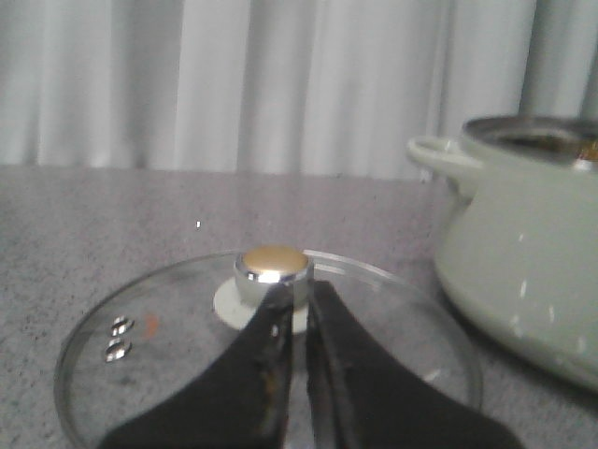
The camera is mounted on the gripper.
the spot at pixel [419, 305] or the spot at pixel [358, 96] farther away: the spot at pixel [358, 96]
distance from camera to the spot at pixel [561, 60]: 67.8 centimetres
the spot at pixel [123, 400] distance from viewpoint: 24.6 centimetres
